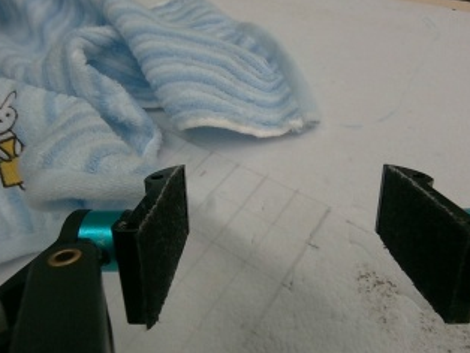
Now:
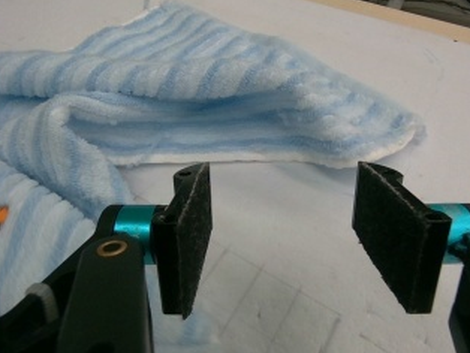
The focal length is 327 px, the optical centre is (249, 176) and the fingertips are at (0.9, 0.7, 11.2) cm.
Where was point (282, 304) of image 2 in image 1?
[282, 200]
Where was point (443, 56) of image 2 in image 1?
[441, 21]
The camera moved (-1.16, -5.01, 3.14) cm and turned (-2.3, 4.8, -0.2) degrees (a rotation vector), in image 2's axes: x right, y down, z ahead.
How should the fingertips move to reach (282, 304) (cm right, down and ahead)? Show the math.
In image 1: (282, 200)
Lens distortion: small
Without the rotation = (282, 200) rotated by (2.3, -4.8, 0.2) degrees = (254, 187)
Parallax in y = 187 - 304 = -117 px
Pixels from centre = 187 - 176 = 11 px
Depth = (focal length * move down - pixels from centre * move ahead) / parallax = (327 * (-5.01) - 11 * 3.14) / (-117) = (-1638.27 - 34.54) / (-117) = -1672.81 / (-117) = 14.3 cm
Right of the camera = (x - centre x) * depth / focal length = (282 - 249) * 14.3 / 327 = 1.4 cm
Down from the camera = (y - centre y) * depth / focal length = (304 - 176) * 14.3 / 327 = 5.6 cm
From the fingertips = (right, down, depth) - fingertips = (1.4, 5.6, 14.3) - (0.9, 0.7, 11.2) = (0.5, 4.9, 3.1) cm
If I closed now, would that point be between the fingertips? no
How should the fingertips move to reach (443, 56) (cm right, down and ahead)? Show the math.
In image 1: (441, 21)
Lens distortion: small
Without the rotation = (441, 21) rotated by (2.3, -4.8, 0.2) degrees = (410, 13)
Parallax in y = 13 - 56 = -43 px
Pixels from centre = 13 - 176 = -163 px
Depth = (focal length * move down - pixels from centre * move ahead) / parallax = (327 * (-5.01) - (-163) * 3.14) / (-43) = (-1638.27 - (-511.82)) / (-43) = -1126.45 / (-43) = 26.2 cm
Right of the camera: about 15.7 cm
Down from the camera: about -9.8 cm
From the fingertips = (right, down, depth) - fingertips = (15.7, -9.8, 26.2) - (0.9, 0.7, 11.2) = (14.8, -10.5, 15.0) cm
If I closed now, would that point be between the fingertips? no
